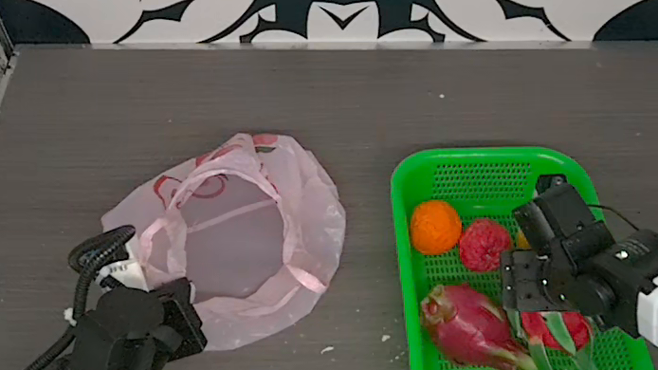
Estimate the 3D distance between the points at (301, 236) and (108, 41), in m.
0.560
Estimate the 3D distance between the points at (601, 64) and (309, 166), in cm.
57.3
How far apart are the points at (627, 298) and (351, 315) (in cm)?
42.0
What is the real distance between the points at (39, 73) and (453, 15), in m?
0.724
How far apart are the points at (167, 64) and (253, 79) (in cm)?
15.3
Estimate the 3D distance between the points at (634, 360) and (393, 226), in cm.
31.1
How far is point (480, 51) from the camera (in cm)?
128.0
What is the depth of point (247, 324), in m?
0.890
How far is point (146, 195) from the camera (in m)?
0.946
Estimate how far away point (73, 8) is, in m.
1.230
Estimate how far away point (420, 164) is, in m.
0.975
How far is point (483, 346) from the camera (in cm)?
83.2
